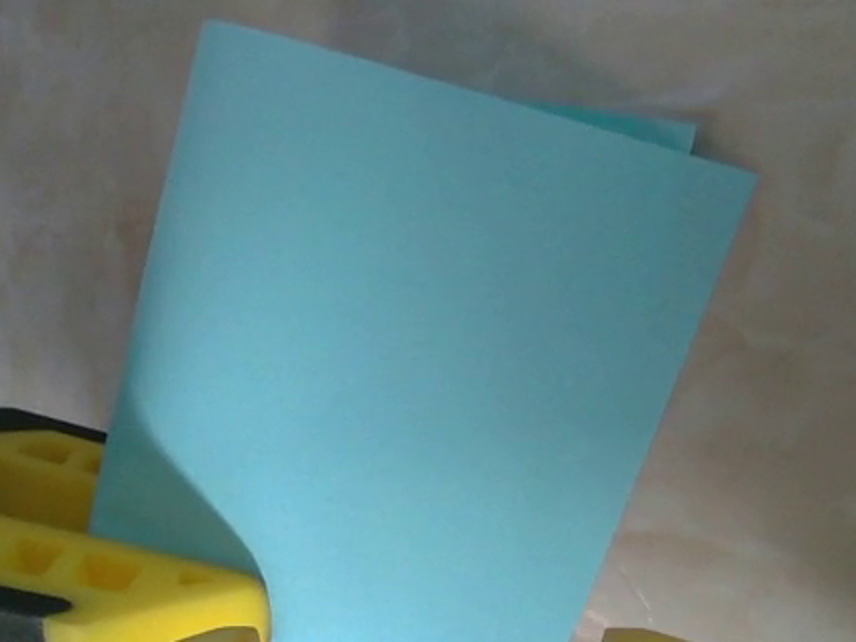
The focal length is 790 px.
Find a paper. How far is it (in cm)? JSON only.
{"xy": [429, 383], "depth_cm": 12.5}
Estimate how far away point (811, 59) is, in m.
0.099
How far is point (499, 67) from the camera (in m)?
0.130
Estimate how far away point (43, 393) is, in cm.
25.8
